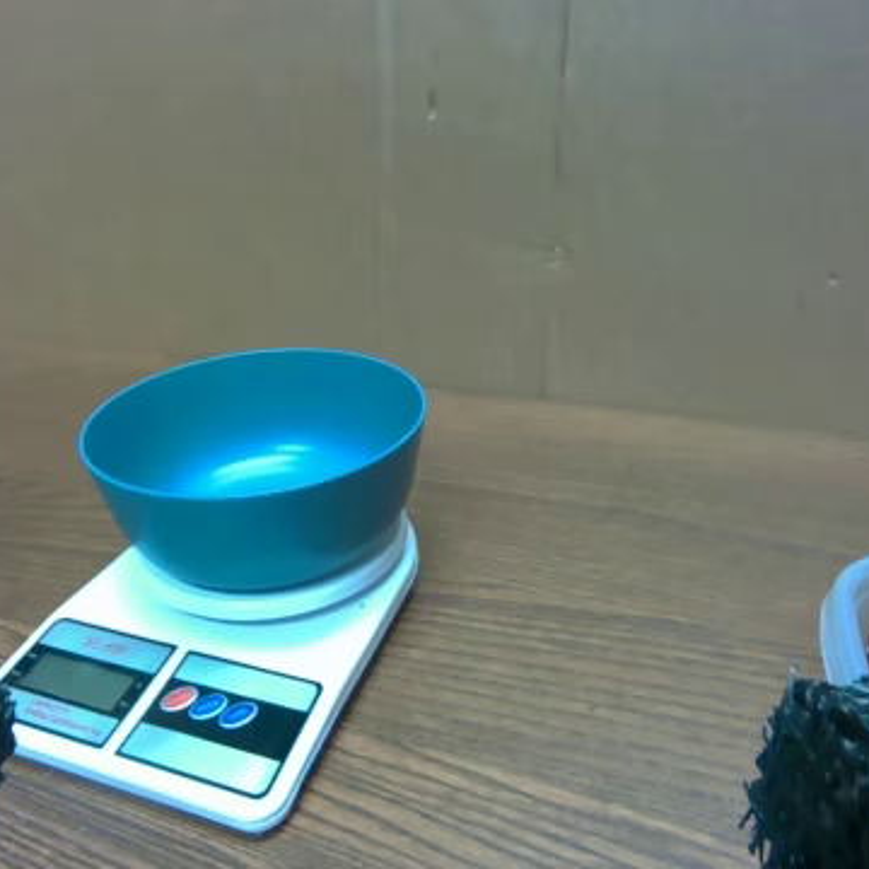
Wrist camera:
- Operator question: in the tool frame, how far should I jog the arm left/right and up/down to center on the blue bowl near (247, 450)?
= Left: 0.090m and down: 0.132m
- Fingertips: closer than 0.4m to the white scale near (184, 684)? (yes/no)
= Yes
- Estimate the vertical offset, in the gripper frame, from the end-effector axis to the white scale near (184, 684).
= Down: 0.166m
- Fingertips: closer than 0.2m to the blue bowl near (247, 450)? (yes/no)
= No
